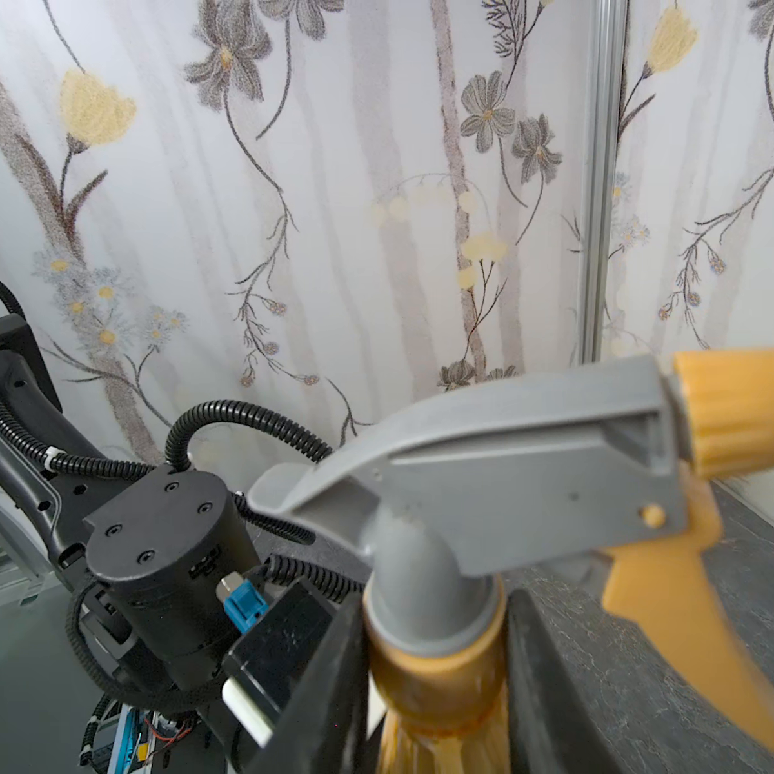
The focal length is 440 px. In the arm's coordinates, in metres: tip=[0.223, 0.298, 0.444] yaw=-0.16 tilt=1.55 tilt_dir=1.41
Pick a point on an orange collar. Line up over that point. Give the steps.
Orange collar: pixel (439, 675)
Spot straight below the gripper: (432, 625)
Error right in the picture: about 0.002 m
Error up in the picture: about -0.014 m
Picture right, in the arm's axes = (cos(yaw), sin(yaw)) = (cos(-0.16), sin(-0.16)) = (0.987, -0.159)
Picture up, in the arm's axes = (-sin(yaw), cos(yaw)) = (0.159, 0.987)
Move = error right * picture right + error up * picture up = 0.002 * (0.987, -0.159) + (-0.014) * (0.159, 0.987) = (0.000, -0.014) m
Goal = tip + move = (0.223, 0.298) + (0.000, -0.014) = (0.223, 0.284) m
Distance to move = sqrt(0.000^2 + (-0.014)^2) = 0.014 m
Already lined up (within 0.02 m)? 0.014 < 0.02, so yes
